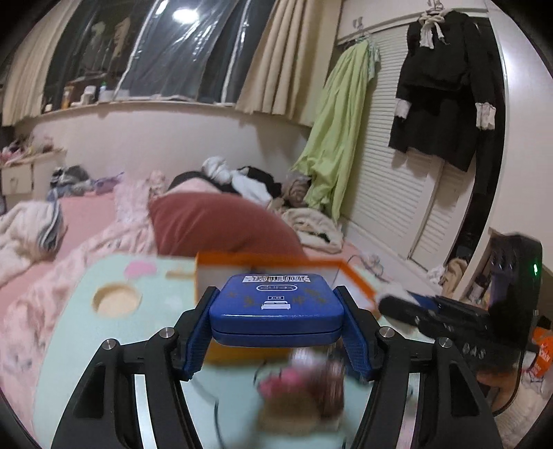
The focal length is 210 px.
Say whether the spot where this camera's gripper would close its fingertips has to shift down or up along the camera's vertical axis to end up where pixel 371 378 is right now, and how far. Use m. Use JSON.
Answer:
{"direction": "down", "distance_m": 0.018}

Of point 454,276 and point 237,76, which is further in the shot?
point 237,76

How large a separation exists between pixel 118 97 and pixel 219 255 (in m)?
1.499

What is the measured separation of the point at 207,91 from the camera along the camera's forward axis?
1.125 metres

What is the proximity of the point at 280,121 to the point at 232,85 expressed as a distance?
43.4cm

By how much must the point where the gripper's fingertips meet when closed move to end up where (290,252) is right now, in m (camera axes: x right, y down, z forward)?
(0.029, 0.002, 0.334)

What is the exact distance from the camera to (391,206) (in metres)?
0.904

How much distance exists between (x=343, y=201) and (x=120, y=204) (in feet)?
4.048

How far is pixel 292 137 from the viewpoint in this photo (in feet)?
4.808

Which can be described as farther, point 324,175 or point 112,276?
point 324,175

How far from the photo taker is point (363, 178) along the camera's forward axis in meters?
1.063

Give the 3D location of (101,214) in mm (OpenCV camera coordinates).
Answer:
(-864, -103, 781)

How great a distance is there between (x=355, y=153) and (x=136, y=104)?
4.683 ft

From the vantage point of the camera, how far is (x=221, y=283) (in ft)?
0.931

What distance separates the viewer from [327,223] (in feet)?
3.517

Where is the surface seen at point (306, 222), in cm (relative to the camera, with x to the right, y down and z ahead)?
(14.9, -6.4, 106.9)

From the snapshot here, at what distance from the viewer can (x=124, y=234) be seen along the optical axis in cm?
56.6

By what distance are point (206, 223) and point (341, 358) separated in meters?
0.323

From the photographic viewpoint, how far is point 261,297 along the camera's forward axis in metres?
0.107

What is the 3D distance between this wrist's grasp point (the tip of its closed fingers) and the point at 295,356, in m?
0.125

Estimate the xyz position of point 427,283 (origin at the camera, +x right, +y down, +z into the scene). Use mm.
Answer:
(616, 199, 702)

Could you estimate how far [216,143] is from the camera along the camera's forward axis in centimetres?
130.0

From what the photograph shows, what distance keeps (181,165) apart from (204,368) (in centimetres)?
136.8

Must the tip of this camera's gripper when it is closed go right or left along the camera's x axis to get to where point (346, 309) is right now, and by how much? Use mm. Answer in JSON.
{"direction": "right", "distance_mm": 34}

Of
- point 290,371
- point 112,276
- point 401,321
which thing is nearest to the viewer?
point 401,321

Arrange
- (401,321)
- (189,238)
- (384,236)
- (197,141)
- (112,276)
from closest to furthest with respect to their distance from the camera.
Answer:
(401,321) < (112,276) < (189,238) < (384,236) < (197,141)

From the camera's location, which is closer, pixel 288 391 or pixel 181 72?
pixel 288 391
